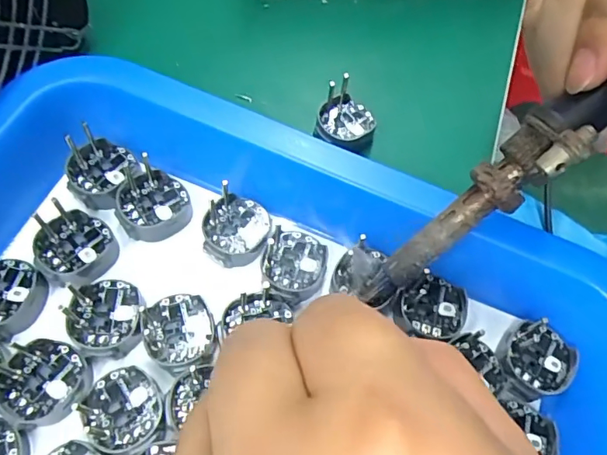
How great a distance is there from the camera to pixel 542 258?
0.624 feet

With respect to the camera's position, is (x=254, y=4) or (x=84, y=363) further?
(x=254, y=4)

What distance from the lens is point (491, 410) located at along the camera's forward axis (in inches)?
4.82

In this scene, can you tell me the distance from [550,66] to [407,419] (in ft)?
0.465

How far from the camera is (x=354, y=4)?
28.3 centimetres

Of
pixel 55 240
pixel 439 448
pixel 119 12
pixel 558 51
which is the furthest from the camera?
pixel 119 12

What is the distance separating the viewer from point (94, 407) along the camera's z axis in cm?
17.4

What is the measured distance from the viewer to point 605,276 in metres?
0.188

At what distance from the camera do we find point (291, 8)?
28.2 cm

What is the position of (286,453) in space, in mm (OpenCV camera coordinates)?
(-3, 38, 85)

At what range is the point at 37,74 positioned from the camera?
20.8 cm

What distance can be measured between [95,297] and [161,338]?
3.0 cm

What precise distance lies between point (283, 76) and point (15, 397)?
188 millimetres

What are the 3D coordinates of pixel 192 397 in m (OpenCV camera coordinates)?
(-0.039, 0.059, 0.177)

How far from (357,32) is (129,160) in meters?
0.144

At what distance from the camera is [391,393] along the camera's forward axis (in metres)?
0.088

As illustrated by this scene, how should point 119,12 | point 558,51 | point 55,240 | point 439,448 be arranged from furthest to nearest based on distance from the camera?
1. point 119,12
2. point 55,240
3. point 558,51
4. point 439,448

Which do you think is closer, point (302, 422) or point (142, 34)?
point (302, 422)

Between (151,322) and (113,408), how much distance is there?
3.1cm

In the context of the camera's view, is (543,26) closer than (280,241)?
Yes

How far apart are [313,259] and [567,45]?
11.6 centimetres

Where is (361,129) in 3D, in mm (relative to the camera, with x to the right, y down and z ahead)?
(27, -45, 236)

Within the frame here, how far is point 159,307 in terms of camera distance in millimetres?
190
